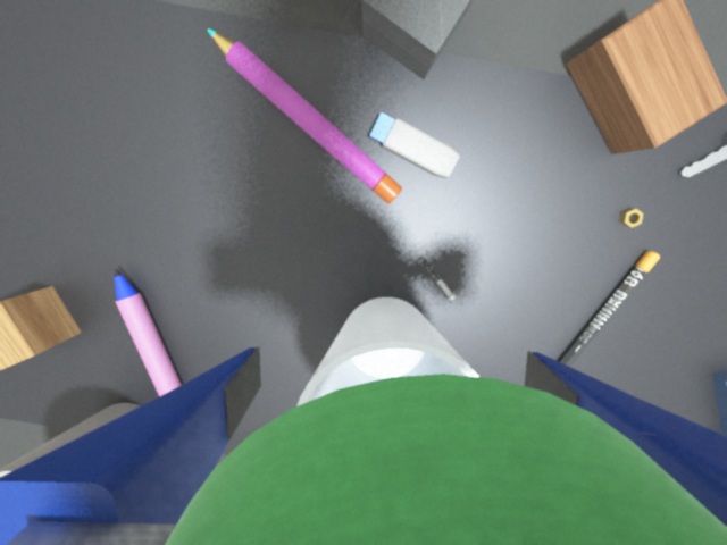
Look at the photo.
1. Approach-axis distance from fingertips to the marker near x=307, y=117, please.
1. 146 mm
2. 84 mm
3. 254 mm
2. 84 mm
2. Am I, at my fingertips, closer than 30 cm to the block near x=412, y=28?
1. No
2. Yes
2. Yes
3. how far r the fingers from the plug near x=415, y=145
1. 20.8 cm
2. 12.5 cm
2. 12.5 cm
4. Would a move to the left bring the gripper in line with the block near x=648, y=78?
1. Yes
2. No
2. No
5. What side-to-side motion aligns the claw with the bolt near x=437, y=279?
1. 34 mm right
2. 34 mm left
1. 34 mm right
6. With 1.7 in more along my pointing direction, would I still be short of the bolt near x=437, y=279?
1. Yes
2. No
1. Yes
